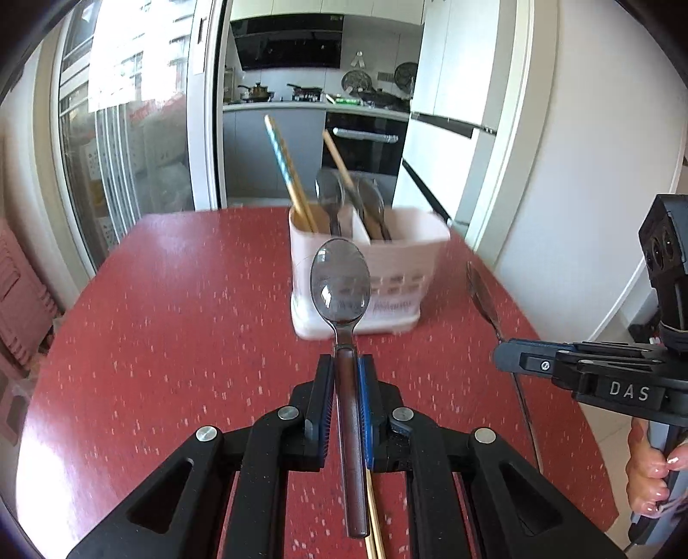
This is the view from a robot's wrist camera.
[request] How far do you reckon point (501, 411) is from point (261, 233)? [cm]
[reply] roughly 46.9 cm
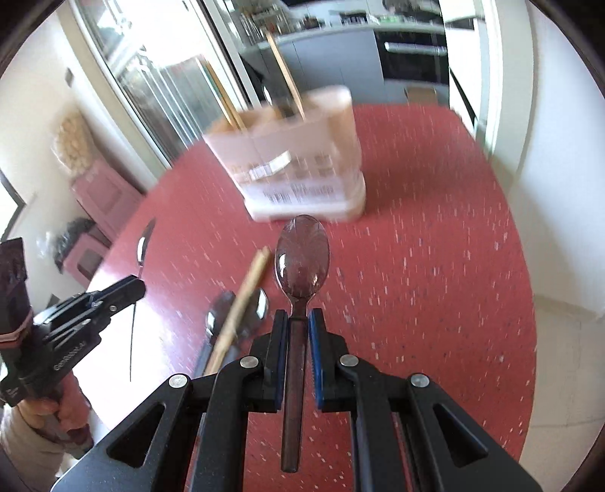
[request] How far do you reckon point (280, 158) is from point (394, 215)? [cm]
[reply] roughly 14.4 cm
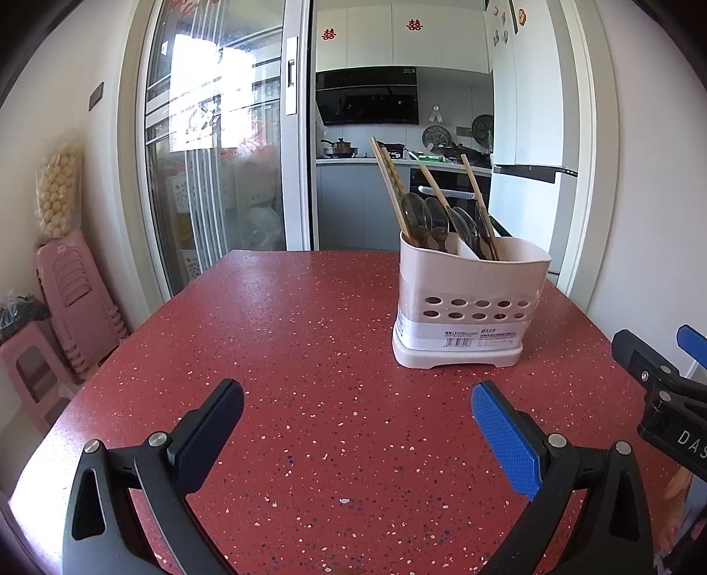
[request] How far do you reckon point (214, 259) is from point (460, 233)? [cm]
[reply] roughly 74.9 cm
